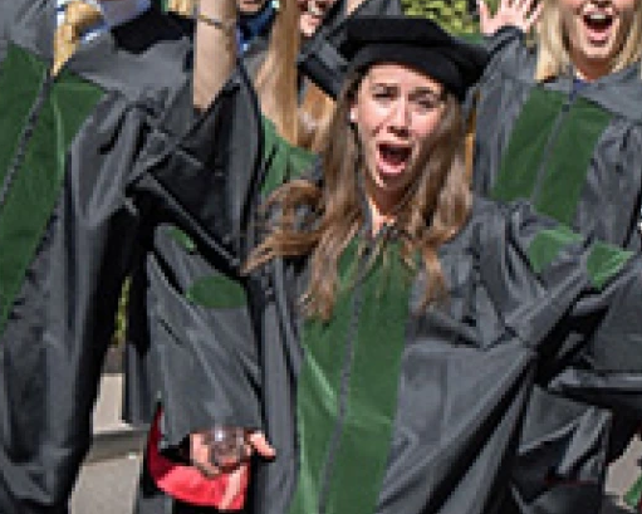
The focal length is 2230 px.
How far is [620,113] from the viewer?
5.74 metres

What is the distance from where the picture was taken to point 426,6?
12135 mm

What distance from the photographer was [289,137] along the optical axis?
6352 millimetres

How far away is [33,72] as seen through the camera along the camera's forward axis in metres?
4.87

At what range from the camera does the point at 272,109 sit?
6.42m

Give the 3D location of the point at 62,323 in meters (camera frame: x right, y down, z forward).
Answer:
(-0.56, 0.14, 4.82)

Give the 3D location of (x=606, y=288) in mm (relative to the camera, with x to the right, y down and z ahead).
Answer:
(581, 64, 4537)

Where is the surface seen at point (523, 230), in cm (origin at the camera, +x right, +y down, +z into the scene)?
(42, -5, 459)

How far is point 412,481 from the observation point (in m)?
4.34

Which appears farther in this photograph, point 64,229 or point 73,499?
point 73,499

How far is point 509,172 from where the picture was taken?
5.77 metres

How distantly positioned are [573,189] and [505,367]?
136 centimetres

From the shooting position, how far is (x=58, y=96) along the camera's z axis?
192 inches

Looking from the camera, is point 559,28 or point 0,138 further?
point 559,28

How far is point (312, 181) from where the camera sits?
15.4ft

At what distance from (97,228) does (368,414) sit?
2.75 ft

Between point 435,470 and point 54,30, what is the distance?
53.6 inches

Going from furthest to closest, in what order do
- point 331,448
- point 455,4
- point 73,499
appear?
point 455,4 → point 73,499 → point 331,448

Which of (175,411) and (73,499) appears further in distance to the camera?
(73,499)

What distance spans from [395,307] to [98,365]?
82 cm

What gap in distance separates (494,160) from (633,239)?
1.37ft

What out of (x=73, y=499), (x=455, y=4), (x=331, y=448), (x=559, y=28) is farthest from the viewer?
(x=455, y=4)

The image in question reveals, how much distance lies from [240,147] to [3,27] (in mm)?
631
